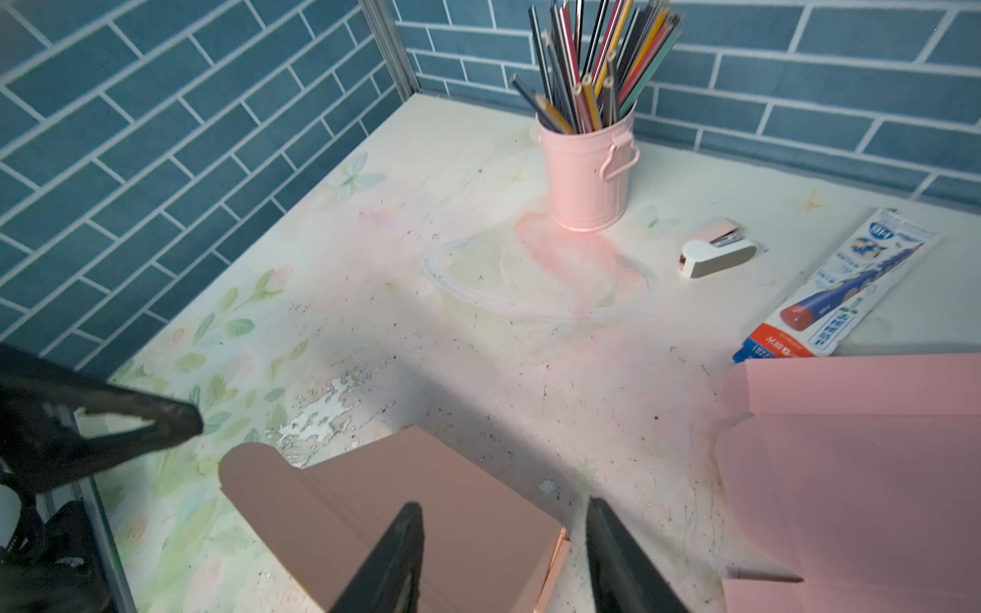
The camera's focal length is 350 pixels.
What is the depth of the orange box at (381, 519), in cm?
20.5
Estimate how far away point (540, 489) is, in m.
0.288
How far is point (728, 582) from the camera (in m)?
0.224
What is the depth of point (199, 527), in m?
0.345
